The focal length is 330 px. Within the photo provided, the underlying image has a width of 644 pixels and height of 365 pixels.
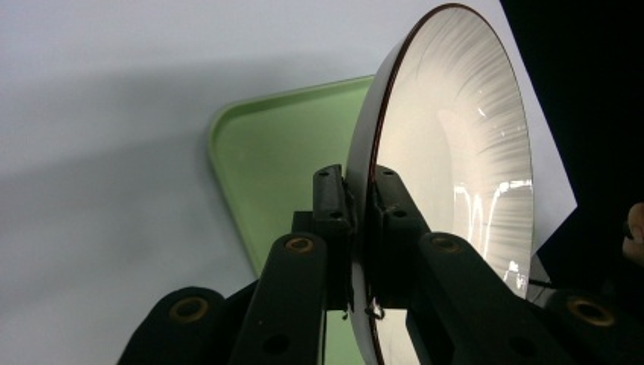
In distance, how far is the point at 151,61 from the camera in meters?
0.228

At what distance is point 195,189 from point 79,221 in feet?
0.221

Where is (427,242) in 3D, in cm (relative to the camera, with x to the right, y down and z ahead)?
(2.3, 1.3, 7.3)

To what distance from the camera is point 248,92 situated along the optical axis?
10.41 inches

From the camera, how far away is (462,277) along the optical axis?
0.203 feet

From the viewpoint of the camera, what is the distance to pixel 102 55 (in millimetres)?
212

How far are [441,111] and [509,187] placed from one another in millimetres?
73

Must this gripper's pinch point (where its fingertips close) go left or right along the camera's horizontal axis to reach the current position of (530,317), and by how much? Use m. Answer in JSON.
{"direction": "right", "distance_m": 0.023}

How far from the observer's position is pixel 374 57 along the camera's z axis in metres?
0.355

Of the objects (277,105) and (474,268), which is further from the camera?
(277,105)

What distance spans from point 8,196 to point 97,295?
7.0 centimetres

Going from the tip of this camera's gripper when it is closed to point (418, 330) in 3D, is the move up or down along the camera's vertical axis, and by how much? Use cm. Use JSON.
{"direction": "down", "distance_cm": 2.5}

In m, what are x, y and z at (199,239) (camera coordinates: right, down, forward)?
(-0.083, 0.038, 0.223)

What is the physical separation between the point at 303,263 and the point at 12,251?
191 mm

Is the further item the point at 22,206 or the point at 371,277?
the point at 22,206

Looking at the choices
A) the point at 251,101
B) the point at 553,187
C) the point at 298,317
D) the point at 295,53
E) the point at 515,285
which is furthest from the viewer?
the point at 553,187

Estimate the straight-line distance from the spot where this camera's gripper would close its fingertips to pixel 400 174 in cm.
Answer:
6.6

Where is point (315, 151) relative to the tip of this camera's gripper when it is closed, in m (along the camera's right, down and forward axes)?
(-0.016, -0.035, 0.171)

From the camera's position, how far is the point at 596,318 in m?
0.057

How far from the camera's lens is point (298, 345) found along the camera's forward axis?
1.90 inches

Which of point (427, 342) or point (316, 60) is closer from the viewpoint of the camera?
point (427, 342)

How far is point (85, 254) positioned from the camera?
188mm

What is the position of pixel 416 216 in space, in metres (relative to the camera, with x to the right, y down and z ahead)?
(0.023, 0.008, 0.080)

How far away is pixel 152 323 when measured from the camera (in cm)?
5.4

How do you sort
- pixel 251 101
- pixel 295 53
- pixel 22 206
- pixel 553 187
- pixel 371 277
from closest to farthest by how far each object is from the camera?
1. pixel 371 277
2. pixel 22 206
3. pixel 251 101
4. pixel 295 53
5. pixel 553 187

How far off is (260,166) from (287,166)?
2.4cm

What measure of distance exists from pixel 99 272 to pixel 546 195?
573 mm
